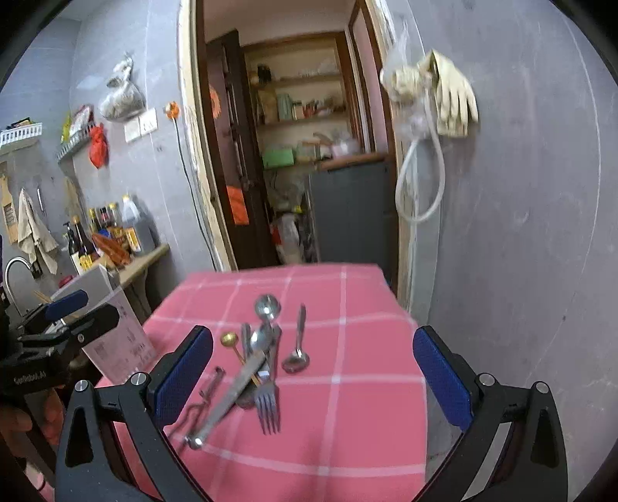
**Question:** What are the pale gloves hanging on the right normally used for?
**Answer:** Protecting hands during cleaning

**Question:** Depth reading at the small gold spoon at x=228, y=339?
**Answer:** I'd estimate 33.9 centimeters.

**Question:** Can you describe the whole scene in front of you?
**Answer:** You are facing a table covered with a pink cloth with pale lines, with a pile of metal utensils on it. Grey walls surround the table, with bottles on a counter to the left and gloves hanging on the right. Behind the table, an open doorway leads to a room with shelves.

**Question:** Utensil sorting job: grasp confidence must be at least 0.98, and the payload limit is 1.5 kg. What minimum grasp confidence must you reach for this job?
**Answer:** You must reach a grasp confidence of at least 0.98.

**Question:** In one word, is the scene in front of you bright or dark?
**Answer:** Bright

